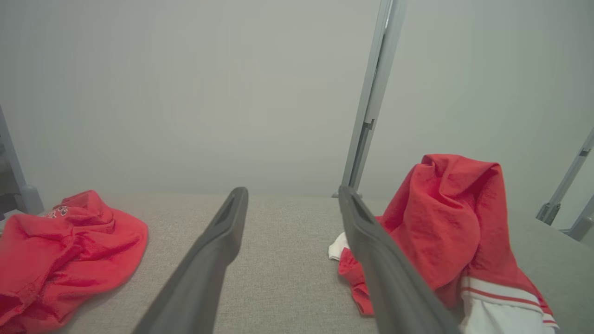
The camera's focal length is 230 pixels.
Estimate the distance from the camera to the spot at (181,71). Answer in mm. Tell me briefly.
Roughly 567 mm from the viewpoint.
Compared to the spot at (141,21), how much farther from the lens is the spot at (133,164) (mm)? Tell me briefly.
Around 121 mm deeper.
How much farther from the camera is the spot at (509,171) than the spot at (61,195) (mm)? Tell me briefly.
by 249 mm
The spot at (161,78) closer than 1000 mm to the lens? True or false?
True.
